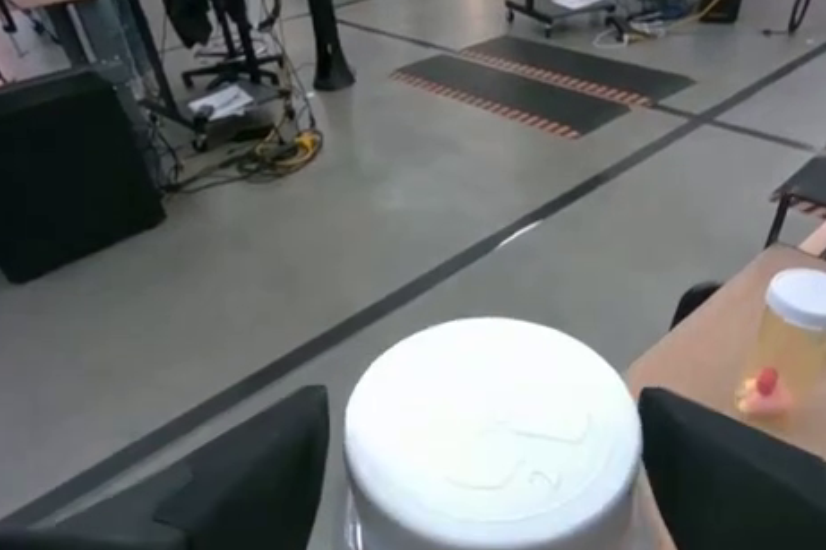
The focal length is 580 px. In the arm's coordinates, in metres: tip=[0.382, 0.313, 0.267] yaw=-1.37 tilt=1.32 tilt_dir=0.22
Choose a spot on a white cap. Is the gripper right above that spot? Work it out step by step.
White cap: at (493, 439)
Going straight down, the gripper lands at: (487, 410)
Error right in the picture ≈ 0.001 m
Error up in the picture ≈ -0.016 m
Picture right, in the arm's axes = (cos(yaw), sin(yaw)) = (cos(-1.37), sin(-1.37)) = (0.199, -0.980)
Picture up, in the arm's axes = (-sin(yaw), cos(yaw)) = (0.980, 0.199)
Move = error right · picture right + error up · picture up = 0.001 · (0.199, -0.980) + (-0.016) · (0.980, 0.199) = (-0.015, -0.004) m
New position = tip + move = (0.382, 0.313) + (-0.015, -0.004) = (0.367, 0.309) m
Length of the move = √((-0.015)² + (-0.004)²) = 0.016 m
Lined up (within 0.02 m)? 0.016 < 0.02, so yes
